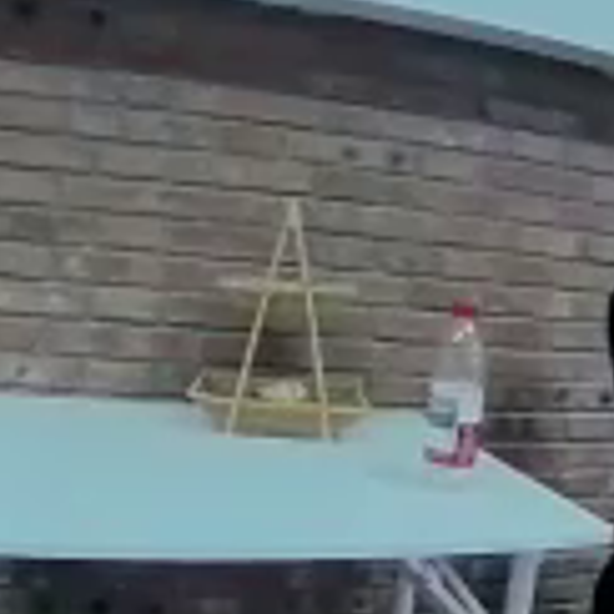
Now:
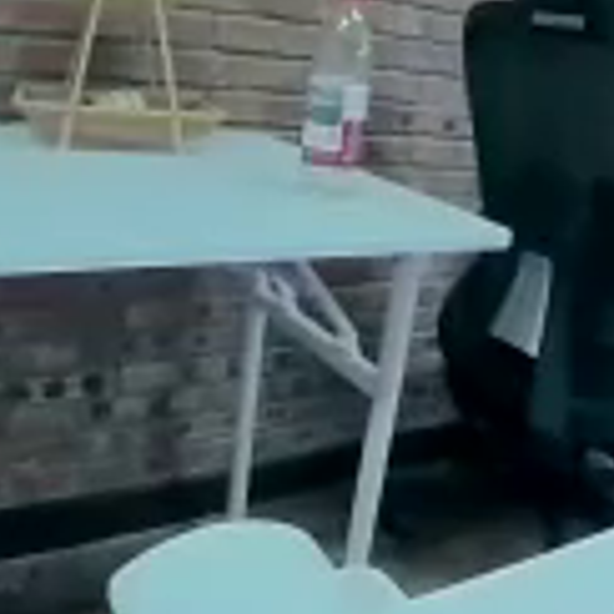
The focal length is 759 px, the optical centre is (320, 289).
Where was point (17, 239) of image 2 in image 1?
[163, 527]
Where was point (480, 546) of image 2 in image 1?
out of view
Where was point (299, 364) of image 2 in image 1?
out of view
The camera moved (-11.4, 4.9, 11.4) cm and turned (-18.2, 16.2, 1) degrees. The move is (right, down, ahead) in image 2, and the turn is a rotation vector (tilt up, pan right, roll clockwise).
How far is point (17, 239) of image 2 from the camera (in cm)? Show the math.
In image 1: (163, 527)
Lens distortion: too large to triangulate
Depth ≈ 54.7 cm
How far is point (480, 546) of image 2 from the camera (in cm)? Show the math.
In image 1: out of view, so can't triangulate
Depth ≈ 148.7 cm
